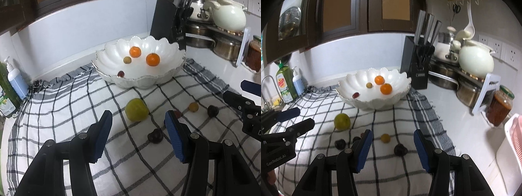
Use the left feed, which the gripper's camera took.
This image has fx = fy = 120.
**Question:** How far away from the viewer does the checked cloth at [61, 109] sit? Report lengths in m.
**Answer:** 0.284

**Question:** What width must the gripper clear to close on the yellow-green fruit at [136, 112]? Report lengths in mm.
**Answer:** 44

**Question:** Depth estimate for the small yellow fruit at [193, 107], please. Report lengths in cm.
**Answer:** 24.5

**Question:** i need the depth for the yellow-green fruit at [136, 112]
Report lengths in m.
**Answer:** 0.225

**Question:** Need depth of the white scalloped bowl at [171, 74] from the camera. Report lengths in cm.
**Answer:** 28.2

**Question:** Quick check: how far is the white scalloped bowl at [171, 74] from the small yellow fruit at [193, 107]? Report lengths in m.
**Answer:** 0.093

